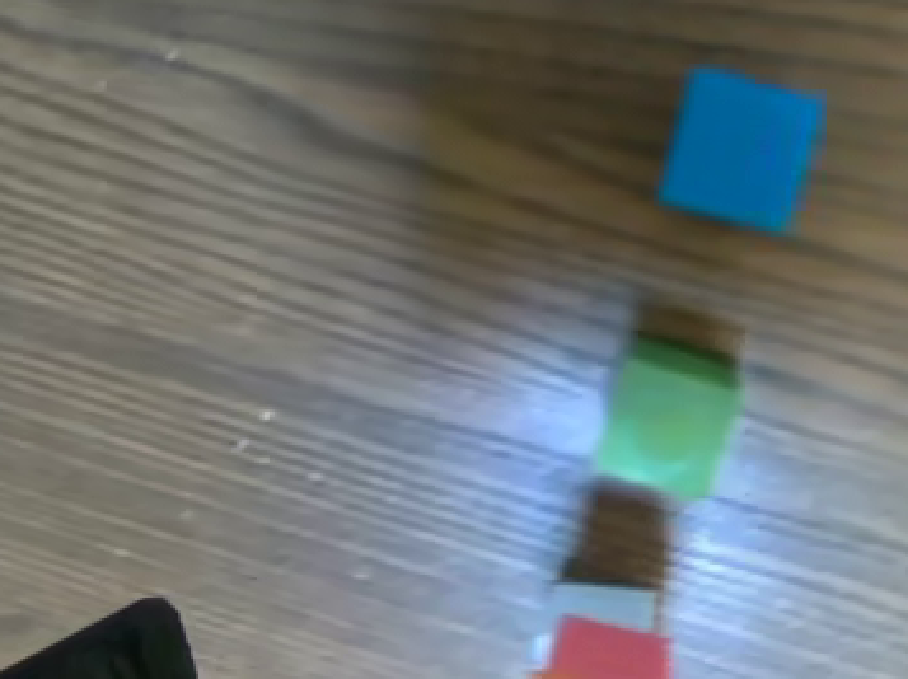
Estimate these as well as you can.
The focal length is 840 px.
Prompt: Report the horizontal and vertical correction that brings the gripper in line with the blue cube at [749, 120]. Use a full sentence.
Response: Aligning the claw with the blue cube at [749, 120] in the gripper's own frame takes 0.030 m to the right and 0.045 m up.

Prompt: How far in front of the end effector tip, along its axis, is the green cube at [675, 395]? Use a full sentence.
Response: Looking down the gripper's axis, the fingertips are behind the green cube at [675, 395] by 0.079 m.

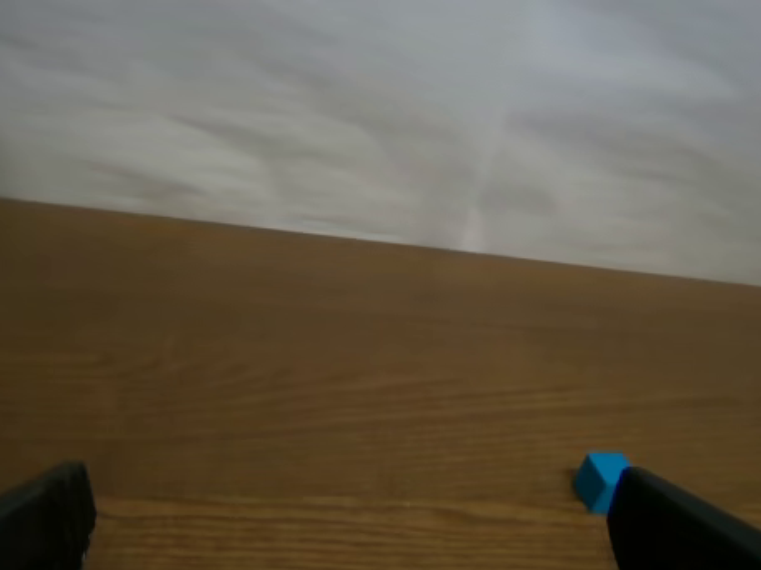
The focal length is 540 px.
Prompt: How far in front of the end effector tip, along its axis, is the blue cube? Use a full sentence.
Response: Looking down the gripper's axis, the fingertips are behind the blue cube by 0.200 m.

